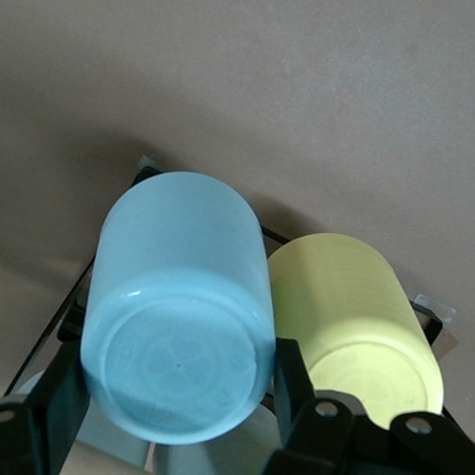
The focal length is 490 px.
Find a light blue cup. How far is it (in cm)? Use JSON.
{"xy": [178, 337], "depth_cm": 13.8}
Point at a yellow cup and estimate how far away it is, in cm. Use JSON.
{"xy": [340, 301], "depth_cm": 19.4}
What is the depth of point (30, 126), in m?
0.307
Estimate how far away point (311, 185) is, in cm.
31.8
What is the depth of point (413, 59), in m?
0.303
